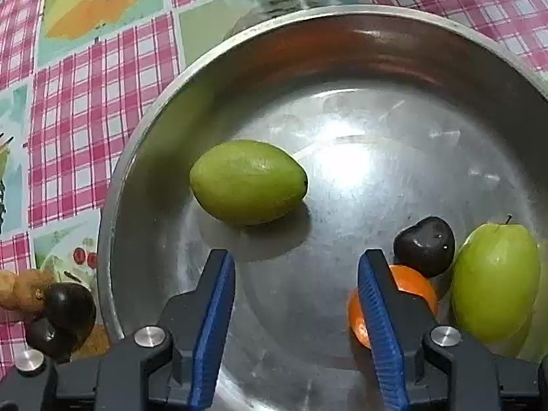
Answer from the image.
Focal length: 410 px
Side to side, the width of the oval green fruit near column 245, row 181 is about 4.3 cm.
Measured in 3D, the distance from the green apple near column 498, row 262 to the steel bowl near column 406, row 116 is 9.2 cm.
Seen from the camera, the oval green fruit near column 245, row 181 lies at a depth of 16.7 cm.
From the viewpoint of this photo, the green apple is 13.8 cm away.
